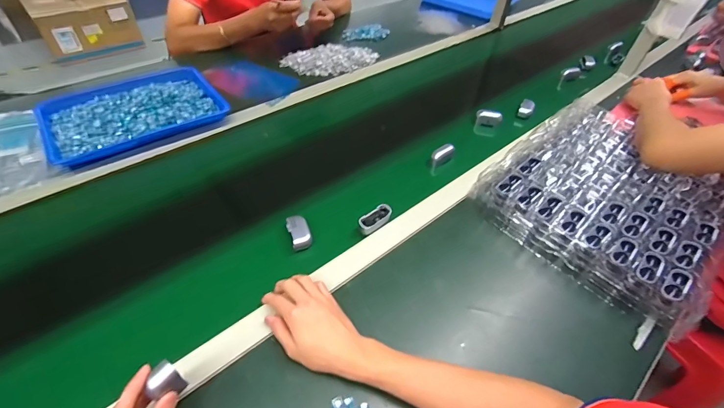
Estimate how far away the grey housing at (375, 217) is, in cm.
59.3
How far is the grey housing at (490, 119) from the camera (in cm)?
82.5
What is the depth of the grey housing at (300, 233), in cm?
57.3
